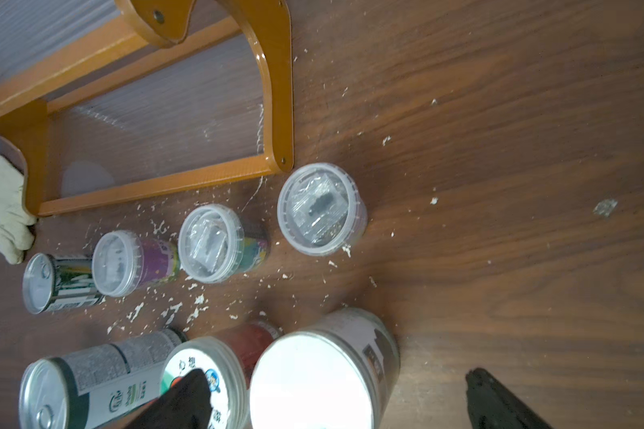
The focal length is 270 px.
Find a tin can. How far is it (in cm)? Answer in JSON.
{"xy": [57, 283], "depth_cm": 35.6}
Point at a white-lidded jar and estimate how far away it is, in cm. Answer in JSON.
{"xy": [320, 207], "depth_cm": 21.5}
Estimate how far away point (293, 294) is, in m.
0.29
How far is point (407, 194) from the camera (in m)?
0.25
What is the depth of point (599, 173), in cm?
20.1
